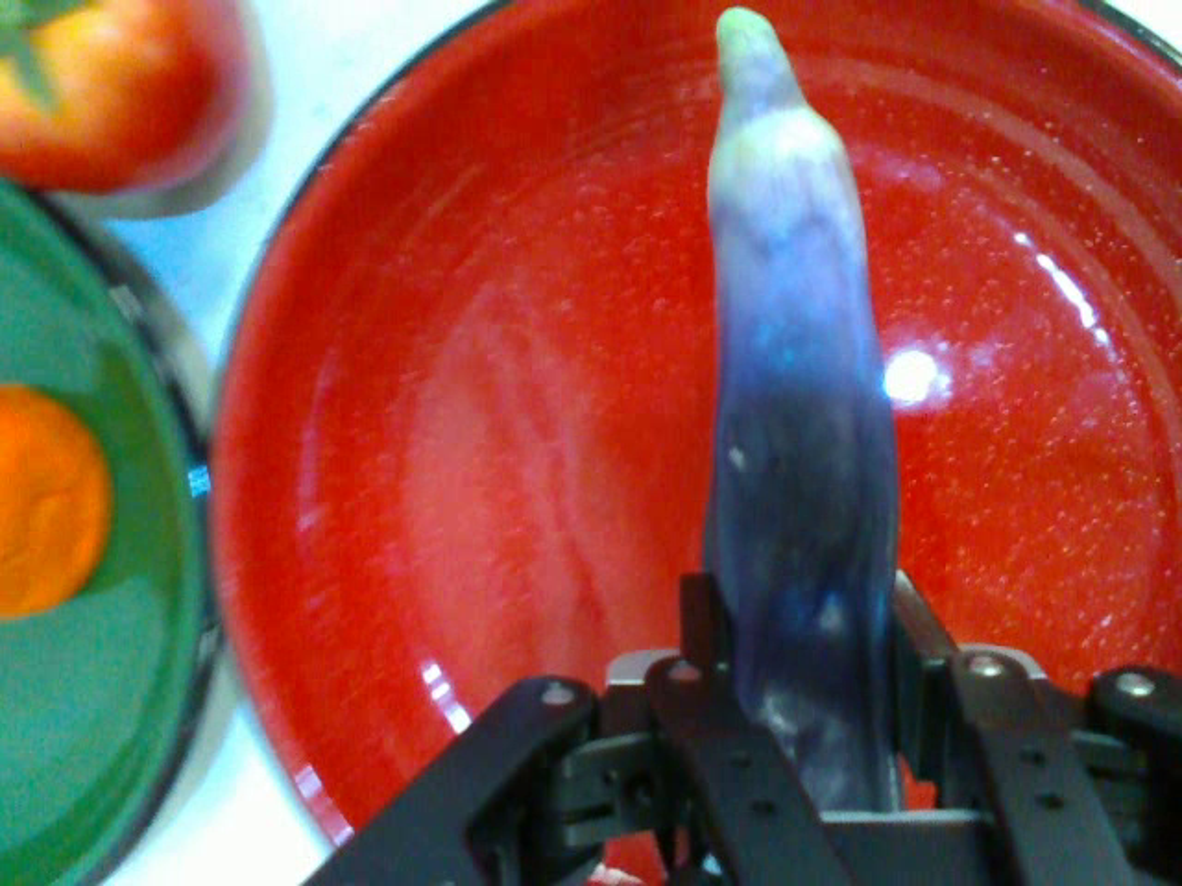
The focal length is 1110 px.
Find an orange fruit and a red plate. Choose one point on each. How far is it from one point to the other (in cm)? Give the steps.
Orange fruit: pixel (47, 501), depth ≈ 28.0 cm
Red plate: pixel (464, 480), depth ≈ 27.7 cm
Offset in the image plane ≈ 10.4 cm
Depth offset = 28.0 - 27.7 = 0.3 cm
Straight-line distance = sqrt(offset in the image plane^2 + depth offset^2) = sqrt(10.4^2 + 0.3^2) = 10.4 cm
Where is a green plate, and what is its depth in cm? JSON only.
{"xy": [111, 741], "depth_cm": 30.3}
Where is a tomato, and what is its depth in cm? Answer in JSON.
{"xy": [111, 83], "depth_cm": 23.2}
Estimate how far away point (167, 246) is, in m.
0.291
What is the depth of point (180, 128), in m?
0.248
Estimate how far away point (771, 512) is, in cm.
16.3
